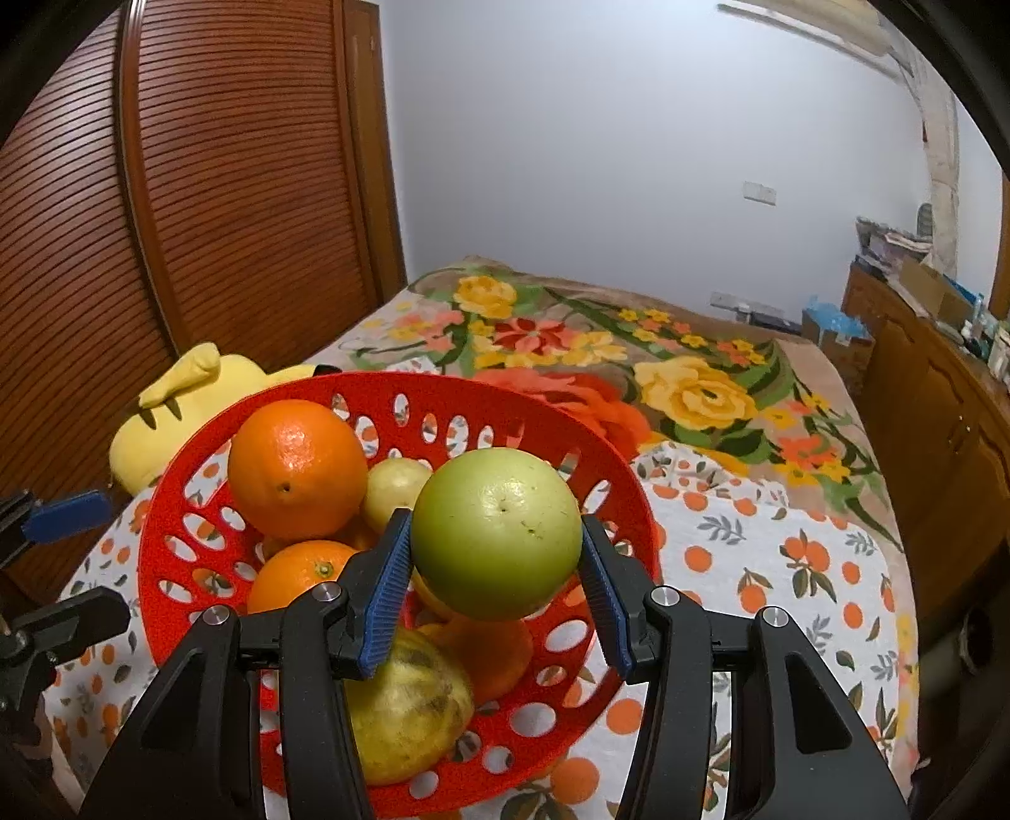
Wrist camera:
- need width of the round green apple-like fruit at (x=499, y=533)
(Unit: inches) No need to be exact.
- About 2 in, judging by the image.
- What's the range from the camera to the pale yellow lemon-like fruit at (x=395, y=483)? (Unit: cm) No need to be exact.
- About 20 cm from the camera.
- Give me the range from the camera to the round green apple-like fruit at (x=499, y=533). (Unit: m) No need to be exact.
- 0.09 m from the camera.
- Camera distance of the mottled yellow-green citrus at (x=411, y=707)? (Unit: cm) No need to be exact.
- It's roughly 8 cm from the lens.
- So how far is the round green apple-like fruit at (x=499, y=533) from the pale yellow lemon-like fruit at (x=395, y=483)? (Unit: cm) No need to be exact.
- roughly 13 cm
